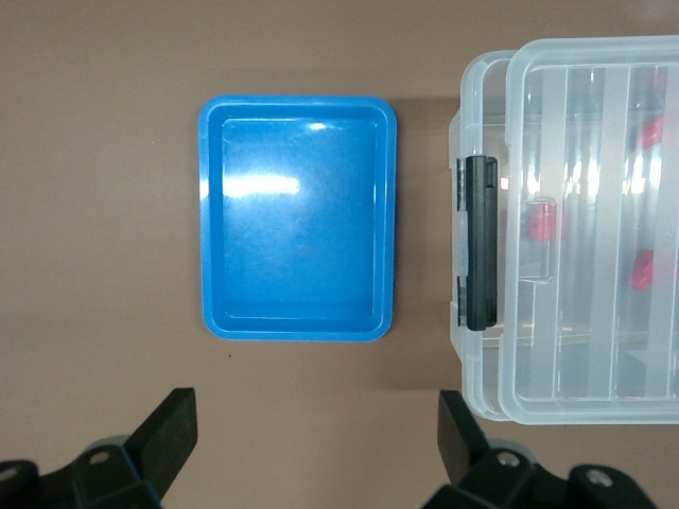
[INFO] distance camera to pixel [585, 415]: 44.7 centimeters
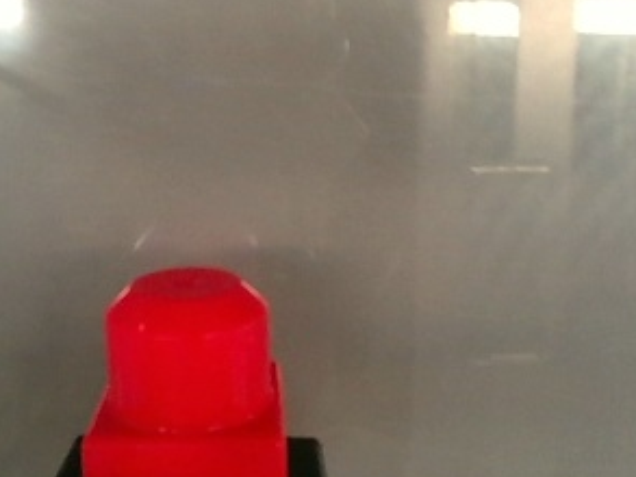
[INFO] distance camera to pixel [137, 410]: 13.0 centimeters
